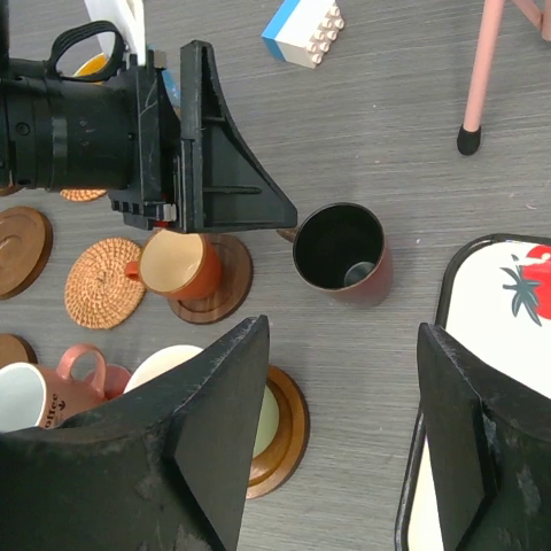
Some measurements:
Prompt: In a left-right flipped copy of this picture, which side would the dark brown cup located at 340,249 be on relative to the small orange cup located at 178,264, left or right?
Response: left

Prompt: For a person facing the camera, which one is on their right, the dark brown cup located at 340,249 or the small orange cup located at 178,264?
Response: the small orange cup

